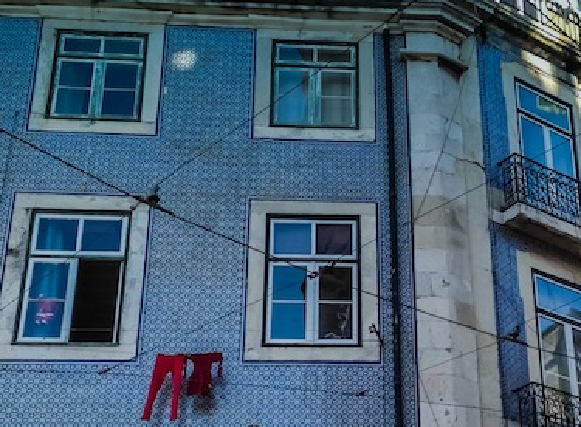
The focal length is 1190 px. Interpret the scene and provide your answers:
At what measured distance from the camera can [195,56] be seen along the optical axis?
15.0 m

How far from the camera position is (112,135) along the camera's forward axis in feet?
46.6

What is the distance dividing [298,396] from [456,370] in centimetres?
174

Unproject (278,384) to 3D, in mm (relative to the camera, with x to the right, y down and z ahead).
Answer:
(-131, 1798, 12473)

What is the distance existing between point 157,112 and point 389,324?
3.86 metres

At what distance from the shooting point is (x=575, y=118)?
1648cm

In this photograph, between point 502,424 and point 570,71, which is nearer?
point 502,424

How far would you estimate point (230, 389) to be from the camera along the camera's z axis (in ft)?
40.8

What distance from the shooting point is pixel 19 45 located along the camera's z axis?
1490cm

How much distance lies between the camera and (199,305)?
12961mm

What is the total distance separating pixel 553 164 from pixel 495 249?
2.21 metres

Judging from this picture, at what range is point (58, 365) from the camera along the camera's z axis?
493 inches

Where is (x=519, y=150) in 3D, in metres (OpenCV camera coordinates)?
(2.98, -0.82, 15.38)

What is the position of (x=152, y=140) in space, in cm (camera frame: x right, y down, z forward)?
(-160, -85, 1418)

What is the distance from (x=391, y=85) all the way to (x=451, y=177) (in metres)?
1.47

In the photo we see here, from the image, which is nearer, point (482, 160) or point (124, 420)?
point (124, 420)

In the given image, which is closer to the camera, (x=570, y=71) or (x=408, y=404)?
(x=408, y=404)

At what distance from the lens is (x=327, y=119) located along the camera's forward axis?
14.7 m

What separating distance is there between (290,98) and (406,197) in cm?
204

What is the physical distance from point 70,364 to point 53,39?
449 cm

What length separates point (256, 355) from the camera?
498 inches
